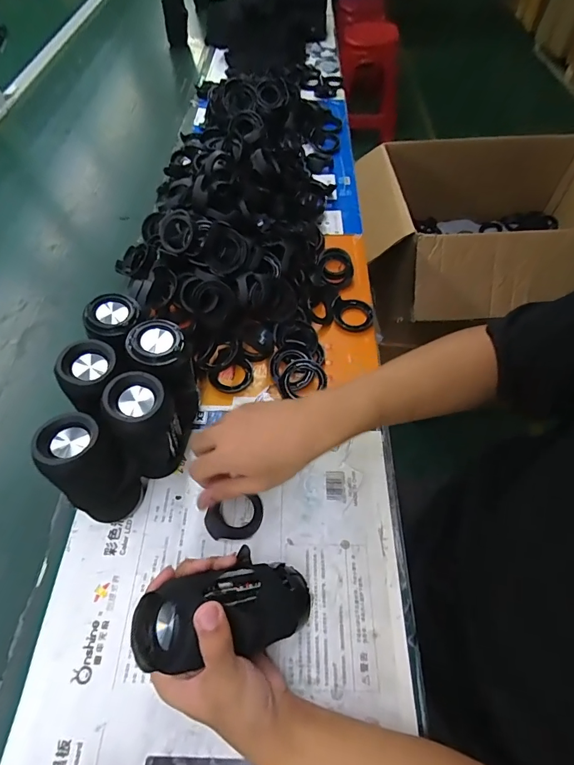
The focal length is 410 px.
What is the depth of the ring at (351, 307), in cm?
62.8
